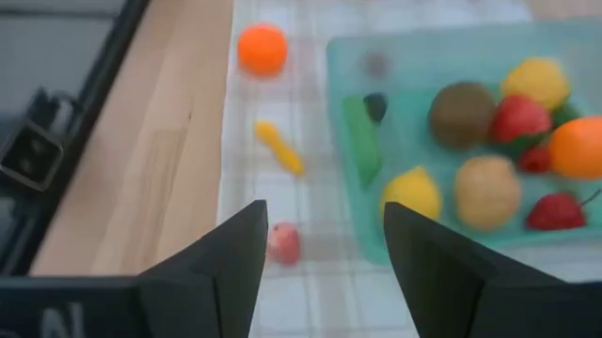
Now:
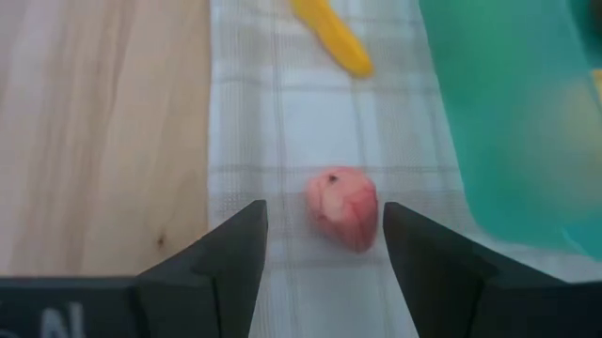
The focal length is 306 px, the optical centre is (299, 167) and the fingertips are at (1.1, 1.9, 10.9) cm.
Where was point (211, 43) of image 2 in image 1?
[221, 161]
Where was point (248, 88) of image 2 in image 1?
[239, 184]
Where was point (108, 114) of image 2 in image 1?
[168, 200]
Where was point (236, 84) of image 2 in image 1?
[232, 182]
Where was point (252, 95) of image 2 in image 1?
[241, 187]
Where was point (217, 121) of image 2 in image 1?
[222, 201]
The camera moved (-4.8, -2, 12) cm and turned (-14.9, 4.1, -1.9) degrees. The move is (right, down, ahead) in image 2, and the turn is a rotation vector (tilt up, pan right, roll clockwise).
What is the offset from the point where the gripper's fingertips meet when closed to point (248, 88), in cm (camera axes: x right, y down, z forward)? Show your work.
Same point in image 1: (239, 184)
Lens distortion: small
Without the rotation = (239, 184) rotated by (14.9, -4.1, 1.9) degrees = (215, 101)
Parallax in x = 215 − 248 = -33 px
Pixels from centre = 215 − 299 = -84 px
Depth = (focal length × move right − pixels from centre × move ahead) ÷ parallax = (306 × (-4.8) − (-84) × 12) ÷ (-33) = (-1468.8 − (-1008)) ÷ (-33) = -460.8 ÷ (-33) = 14.0 cm
Right of the camera = (x − centre x) × depth ÷ focal length = (248 − 299) × 14.0 ÷ 306 = -2.3 cm
Down from the camera = (y − centre y) × depth ÷ focal length = (88 − 167) × 14.0 ÷ 306 = -3.6 cm
From the fingertips = (right, down, depth) − fingertips = (-2.3, -3.6, 14.0) − (1.1, 1.9, 10.9) = (-3.4, -5.5, 3.1) cm
Between the fingers? no
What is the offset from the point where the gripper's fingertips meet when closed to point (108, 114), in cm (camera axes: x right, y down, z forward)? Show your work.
Same point in image 1: (168, 200)
Lens distortion: small
Without the rotation = (168, 200) rotated by (14.9, -4.1, 1.9) degrees = (140, 115)
Parallax in x = 140 − 108 = 32 px
Pixels from centre = 140 − 299 = -159 px
Depth = (focal length × move right − pixels from centre × move ahead) ÷ parallax = (306 × (-4.8) − (-159) × 12) ÷ 32 = (-1468.8 − (-1908)) ÷ 32 = 439.2 ÷ 32 = 13.7 cm
Right of the camera = (x − centre x) × depth ÷ focal length = (108 − 299) × 13.7 ÷ 306 = -8.6 cm
Down from the camera = (y − centre y) × depth ÷ focal length = (114 − 167) × 13.7 ÷ 306 = -2.4 cm
From the fingertips = (right, down, depth) − fingertips = (-8.6, -2.4, 13.7) − (1.1, 1.9, 10.9) = (-9.7, -4.3, 2.8) cm
Between the fingers? no
